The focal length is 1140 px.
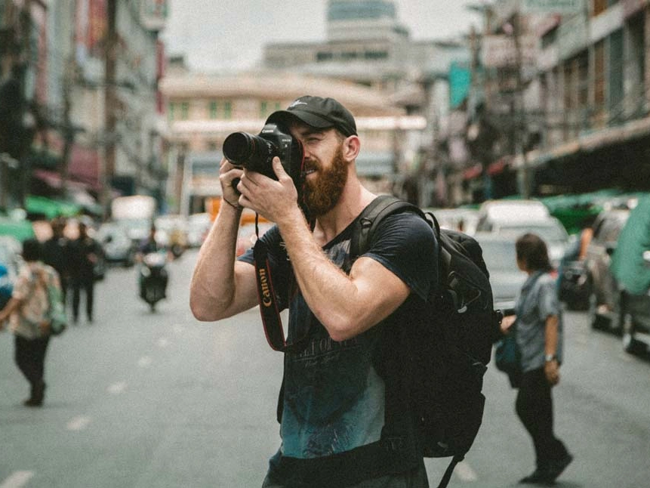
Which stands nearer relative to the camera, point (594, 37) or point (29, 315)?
point (29, 315)

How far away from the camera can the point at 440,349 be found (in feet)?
10.2

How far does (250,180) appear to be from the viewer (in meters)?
2.95

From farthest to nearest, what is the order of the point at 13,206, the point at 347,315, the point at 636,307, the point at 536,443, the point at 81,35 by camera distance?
the point at 81,35, the point at 13,206, the point at 636,307, the point at 536,443, the point at 347,315

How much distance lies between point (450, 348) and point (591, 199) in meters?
30.8

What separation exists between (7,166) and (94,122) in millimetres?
37041

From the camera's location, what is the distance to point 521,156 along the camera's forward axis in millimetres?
48695

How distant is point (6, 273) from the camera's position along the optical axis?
793 inches

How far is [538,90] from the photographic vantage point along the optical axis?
50.2 metres

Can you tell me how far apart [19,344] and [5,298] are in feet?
31.2

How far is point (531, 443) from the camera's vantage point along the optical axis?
8.96 metres

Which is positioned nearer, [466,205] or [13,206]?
[13,206]

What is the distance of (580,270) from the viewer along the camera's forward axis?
21.6 m

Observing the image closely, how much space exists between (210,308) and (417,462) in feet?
2.47

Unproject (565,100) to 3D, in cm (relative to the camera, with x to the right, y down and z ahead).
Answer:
(946, -567, 4466)

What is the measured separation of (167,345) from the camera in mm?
16391

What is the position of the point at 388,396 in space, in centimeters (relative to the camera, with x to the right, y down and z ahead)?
(17, 42, 310)

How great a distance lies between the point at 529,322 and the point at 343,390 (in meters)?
4.74

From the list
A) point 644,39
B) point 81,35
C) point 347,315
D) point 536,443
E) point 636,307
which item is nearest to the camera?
point 347,315

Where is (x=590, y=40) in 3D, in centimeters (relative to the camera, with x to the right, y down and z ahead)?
(943, -722, 4022)

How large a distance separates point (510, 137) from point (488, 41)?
4.48 metres

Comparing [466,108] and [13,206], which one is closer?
[13,206]

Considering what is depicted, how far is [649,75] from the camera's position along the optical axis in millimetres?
32688
